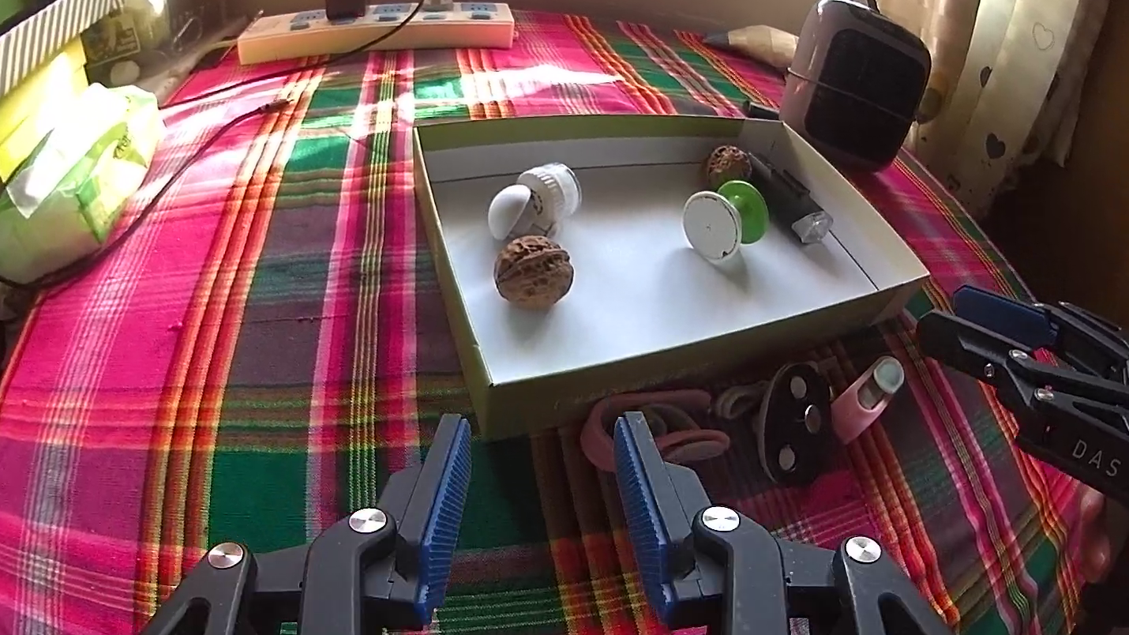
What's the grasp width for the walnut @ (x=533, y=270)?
3.0 cm.
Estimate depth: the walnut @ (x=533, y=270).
17.9 cm.
